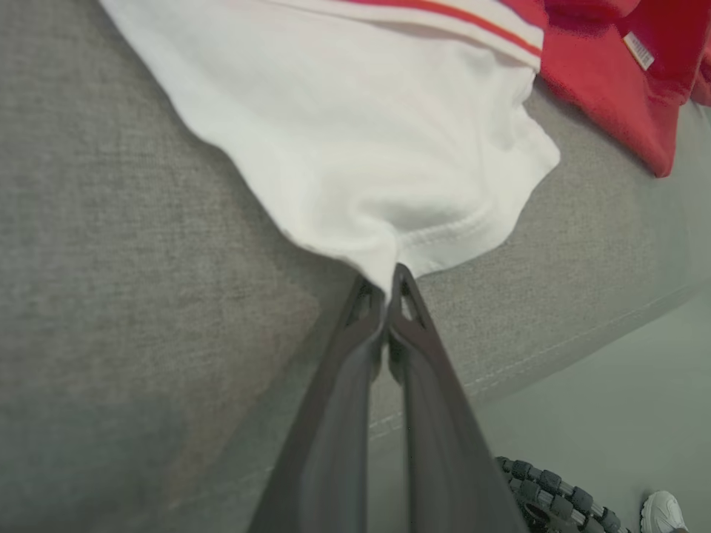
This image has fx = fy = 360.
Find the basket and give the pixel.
The camera can't see the basket from here.
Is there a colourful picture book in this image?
nope
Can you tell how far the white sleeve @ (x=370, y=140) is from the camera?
approx. 0.108 m
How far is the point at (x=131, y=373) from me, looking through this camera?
approx. 0.081 m
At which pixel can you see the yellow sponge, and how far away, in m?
I can't tell, because I don't see any yellow sponge.
